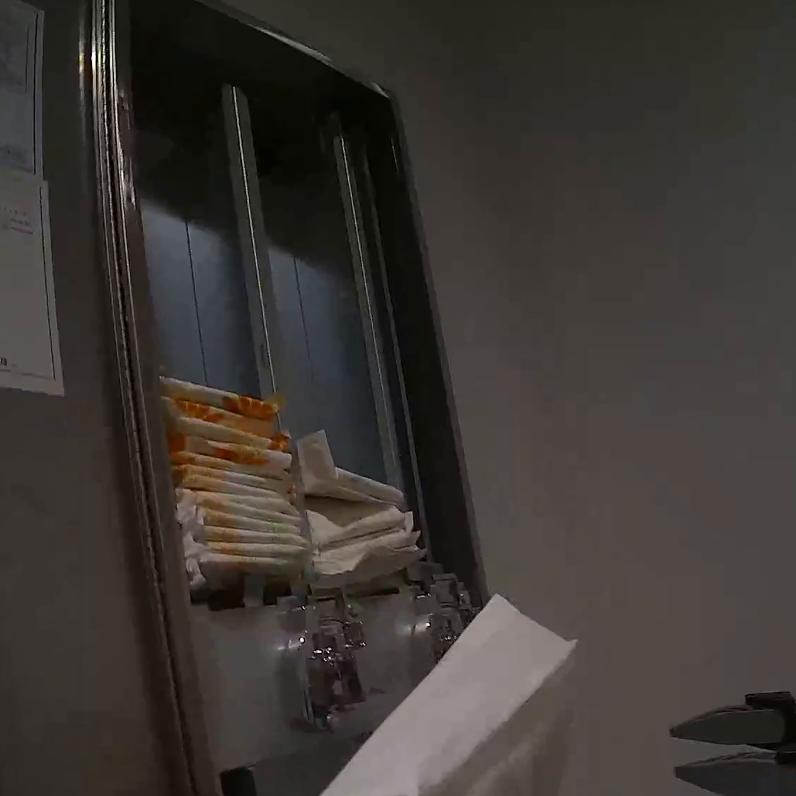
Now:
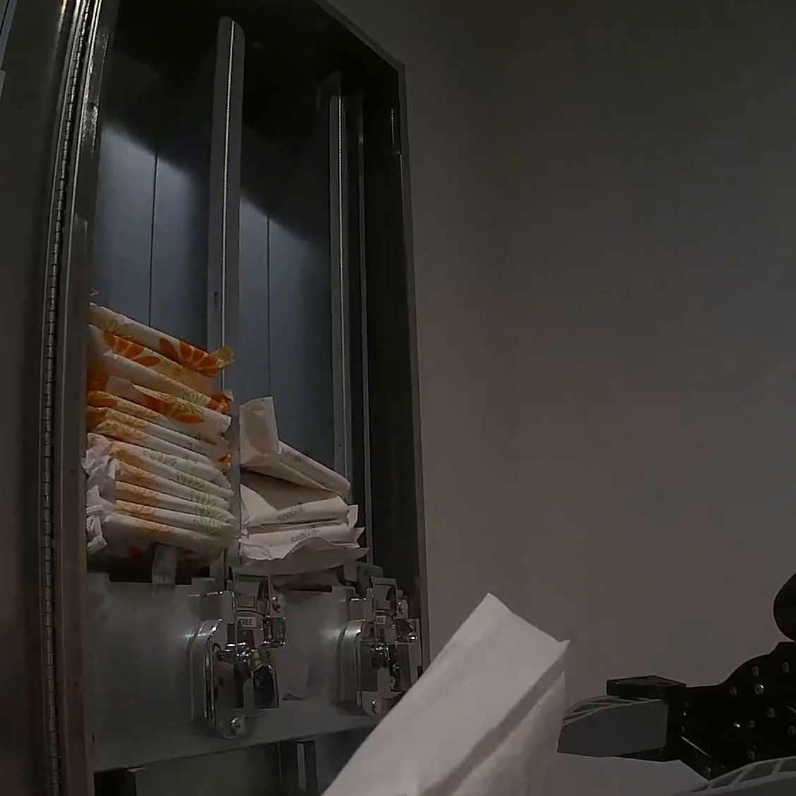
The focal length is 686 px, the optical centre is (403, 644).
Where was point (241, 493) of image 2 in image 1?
[309, 518]
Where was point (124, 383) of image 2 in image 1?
[199, 440]
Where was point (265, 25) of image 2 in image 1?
[262, 77]
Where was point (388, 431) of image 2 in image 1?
[431, 438]
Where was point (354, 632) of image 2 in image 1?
[424, 626]
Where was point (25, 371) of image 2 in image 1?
[115, 445]
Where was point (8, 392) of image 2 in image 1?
[105, 465]
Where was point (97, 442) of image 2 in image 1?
[184, 495]
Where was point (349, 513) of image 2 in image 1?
[405, 520]
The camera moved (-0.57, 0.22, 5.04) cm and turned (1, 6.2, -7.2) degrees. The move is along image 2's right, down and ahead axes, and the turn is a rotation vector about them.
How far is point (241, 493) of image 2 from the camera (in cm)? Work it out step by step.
Same point in image 1: (309, 518)
Lens distortion: small
Corrected for the turn = (309, 518) rotated by (-1, -6.2, 7.2) degrees = (249, 512)
Disparity in y = 512 - 493 = 19 px
Pixels from centre = 512 - 644 = -132 px
Depth = (focal length * move down - pixels from centre * move ahead) / disparity = (686 * 0.22 - (-132) * 5.04) / 19 = (150.92 - (-665.28)) / 19 = 816.2 / 19 = 43.0 cm
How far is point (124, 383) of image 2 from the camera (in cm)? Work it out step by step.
Same point in image 1: (199, 440)
Lens distortion: too large to triangulate
Depth by eye ≈ 33.9 cm
